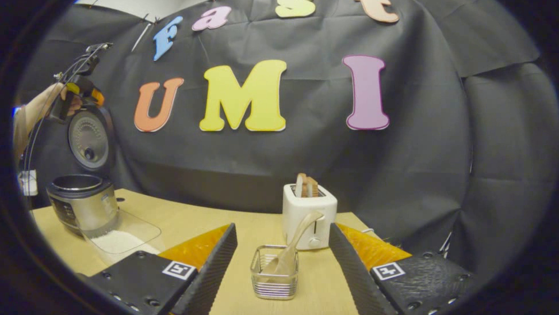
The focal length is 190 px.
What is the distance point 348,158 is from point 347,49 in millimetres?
465

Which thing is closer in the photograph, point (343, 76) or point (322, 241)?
point (322, 241)

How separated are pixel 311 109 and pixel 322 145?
0.460 ft

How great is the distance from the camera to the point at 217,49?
0.701m

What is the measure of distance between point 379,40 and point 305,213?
29.53 inches

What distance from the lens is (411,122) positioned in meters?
0.544

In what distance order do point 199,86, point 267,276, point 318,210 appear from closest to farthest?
point 267,276 → point 318,210 → point 199,86

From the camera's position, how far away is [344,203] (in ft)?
2.218

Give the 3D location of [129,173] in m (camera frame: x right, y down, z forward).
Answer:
(-0.851, 0.098, 0.812)

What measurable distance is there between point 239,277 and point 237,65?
0.800 m

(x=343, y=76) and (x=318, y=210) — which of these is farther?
(x=343, y=76)

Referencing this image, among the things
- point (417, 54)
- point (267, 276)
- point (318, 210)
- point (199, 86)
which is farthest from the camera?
point (199, 86)

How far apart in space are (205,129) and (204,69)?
12.57 inches

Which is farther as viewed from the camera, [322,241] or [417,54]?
[417,54]

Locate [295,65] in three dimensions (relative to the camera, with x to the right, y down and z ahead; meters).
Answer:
(0.058, -0.386, 0.623)

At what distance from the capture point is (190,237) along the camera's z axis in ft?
1.516

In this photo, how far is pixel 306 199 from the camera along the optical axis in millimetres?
434

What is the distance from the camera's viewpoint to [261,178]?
671 mm

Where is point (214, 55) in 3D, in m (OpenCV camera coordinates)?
(-0.292, -0.522, 0.705)

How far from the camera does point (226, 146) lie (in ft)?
2.262

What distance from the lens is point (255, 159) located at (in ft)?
2.193

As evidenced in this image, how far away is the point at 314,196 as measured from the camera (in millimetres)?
489

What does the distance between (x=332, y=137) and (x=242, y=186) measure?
14.87 inches
